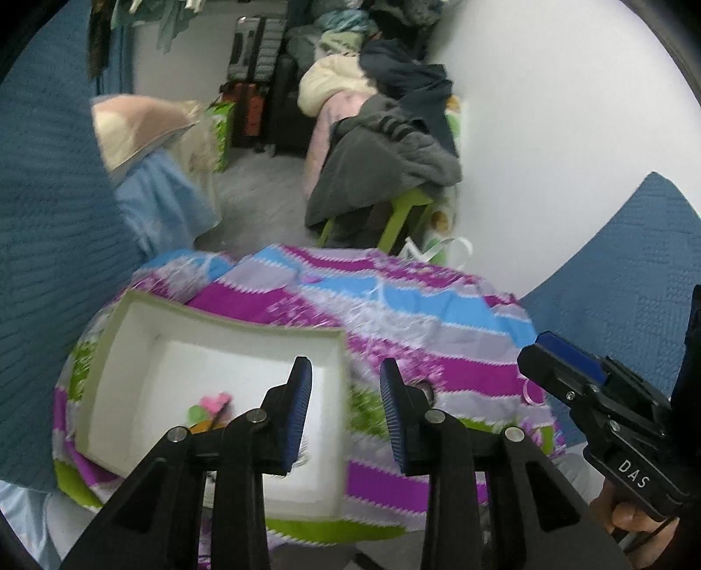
<question>Given the surface at 399,418 and the surface at 348,158, return the one farther from the camera.</question>
<answer>surface at 348,158</answer>
<question>Is the surface at 560,192 less than 100 cm away from where the picture was taken?</question>
<answer>yes</answer>
<question>Checking: how far is the surface at 351,71 from my camera right now? I need it in centimetres.</question>
<answer>80.3</answer>
<question>What is the depth value of the surface at 442,280? I need it in centimetres.</question>
<answer>49.9</answer>
<question>From the camera, how far is the surface at 281,79? I need it in centimetres.</question>
<answer>101.7</answer>
<question>Give me the range from the camera to the surface at 497,176. I need it in centimetres.</question>
<answer>67.2</answer>
<question>If you stretched a string from the surface at 442,280 straight to the surface at 348,158, how long would it be? I need it in centimetres.</question>
<answer>46.7</answer>
